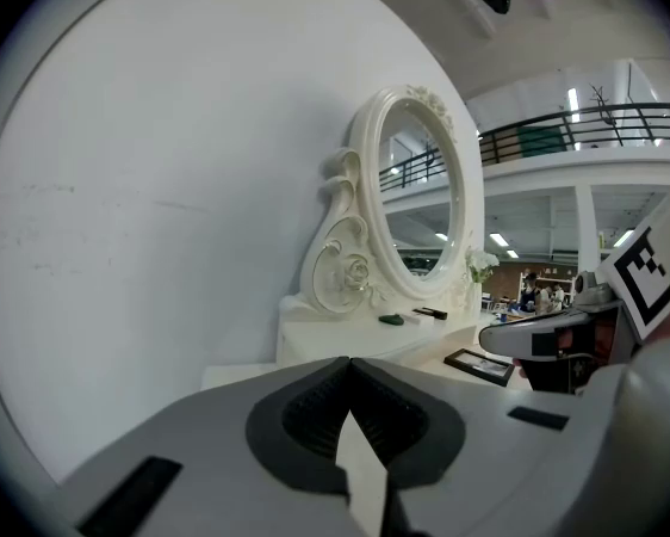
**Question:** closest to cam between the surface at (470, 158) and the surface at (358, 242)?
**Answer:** surface at (358, 242)

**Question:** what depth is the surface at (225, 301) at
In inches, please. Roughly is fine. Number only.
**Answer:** 11

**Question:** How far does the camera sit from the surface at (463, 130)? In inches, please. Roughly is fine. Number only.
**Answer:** 27

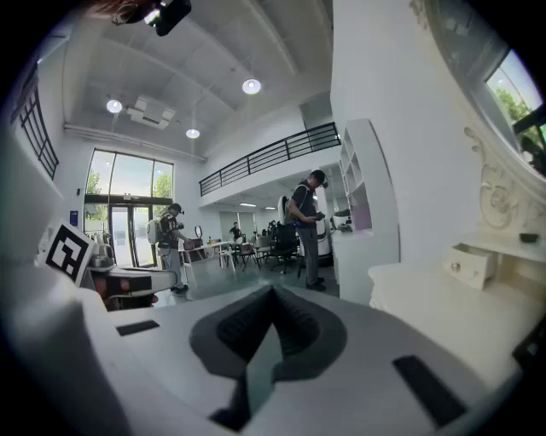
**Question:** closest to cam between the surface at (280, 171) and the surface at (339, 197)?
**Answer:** surface at (280, 171)

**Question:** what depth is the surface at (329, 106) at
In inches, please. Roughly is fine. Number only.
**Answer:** 124

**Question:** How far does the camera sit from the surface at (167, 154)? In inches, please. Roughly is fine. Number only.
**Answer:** 159

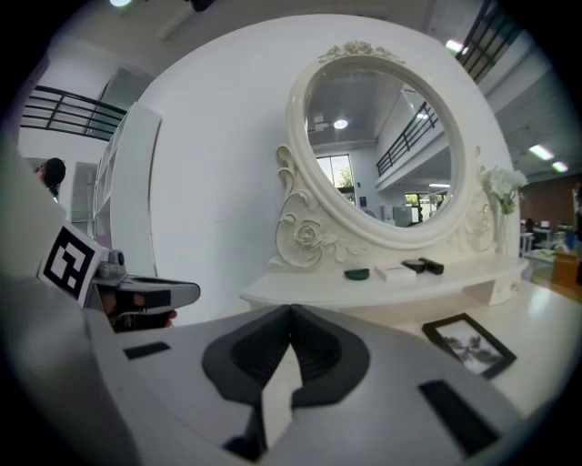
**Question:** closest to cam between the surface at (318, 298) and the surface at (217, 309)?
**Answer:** surface at (318, 298)

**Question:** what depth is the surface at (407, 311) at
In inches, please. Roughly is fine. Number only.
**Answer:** 7

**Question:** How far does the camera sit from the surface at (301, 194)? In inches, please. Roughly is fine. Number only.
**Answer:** 12

